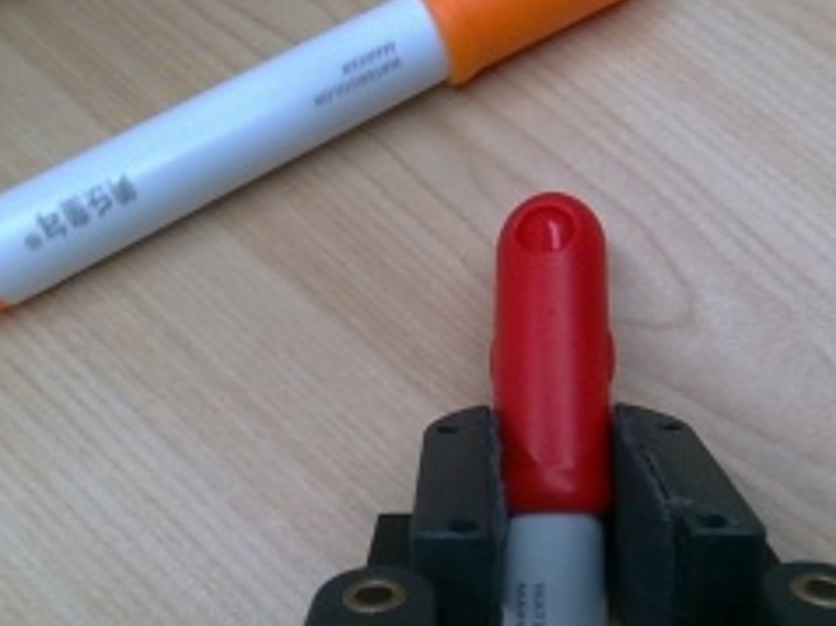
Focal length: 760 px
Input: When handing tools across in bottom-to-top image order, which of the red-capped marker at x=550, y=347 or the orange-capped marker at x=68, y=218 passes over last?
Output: the orange-capped marker
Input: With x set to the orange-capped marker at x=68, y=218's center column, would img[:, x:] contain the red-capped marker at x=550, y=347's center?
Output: yes
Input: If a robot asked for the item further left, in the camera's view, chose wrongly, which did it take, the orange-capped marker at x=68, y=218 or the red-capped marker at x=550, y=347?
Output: the red-capped marker
